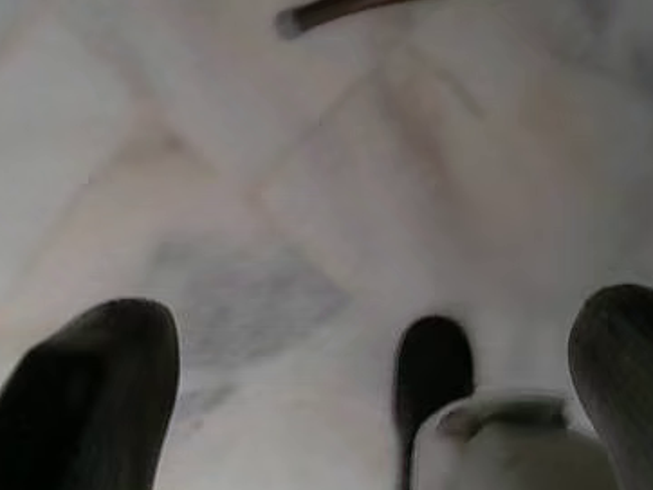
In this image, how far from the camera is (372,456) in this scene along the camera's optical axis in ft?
2.120

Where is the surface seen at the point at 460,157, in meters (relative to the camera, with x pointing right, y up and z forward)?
(0.121, 0.078, 0.662)

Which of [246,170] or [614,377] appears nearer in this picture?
[614,377]

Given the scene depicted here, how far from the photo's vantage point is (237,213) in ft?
2.187

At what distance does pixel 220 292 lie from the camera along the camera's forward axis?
66.3 cm

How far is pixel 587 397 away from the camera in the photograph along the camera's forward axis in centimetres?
10.3

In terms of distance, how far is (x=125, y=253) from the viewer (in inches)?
26.34

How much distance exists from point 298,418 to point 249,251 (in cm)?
15.7

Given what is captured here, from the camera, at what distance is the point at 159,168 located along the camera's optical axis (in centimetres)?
67.2

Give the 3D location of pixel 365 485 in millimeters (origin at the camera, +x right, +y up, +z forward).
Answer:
(35, -214, 644)

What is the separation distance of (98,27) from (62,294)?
249mm

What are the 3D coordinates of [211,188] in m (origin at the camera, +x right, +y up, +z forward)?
(-0.104, 0.051, 0.669)

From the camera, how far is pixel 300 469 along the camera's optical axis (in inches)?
25.52

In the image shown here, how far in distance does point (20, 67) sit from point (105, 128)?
101 mm

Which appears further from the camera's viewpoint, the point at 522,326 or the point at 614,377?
the point at 522,326

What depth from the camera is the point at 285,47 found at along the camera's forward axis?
67.5cm

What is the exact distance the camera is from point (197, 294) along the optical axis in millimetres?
664

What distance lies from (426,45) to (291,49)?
0.403ft

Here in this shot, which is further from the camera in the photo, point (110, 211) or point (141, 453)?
point (110, 211)

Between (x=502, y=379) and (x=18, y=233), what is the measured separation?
460 mm

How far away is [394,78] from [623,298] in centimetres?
59.5
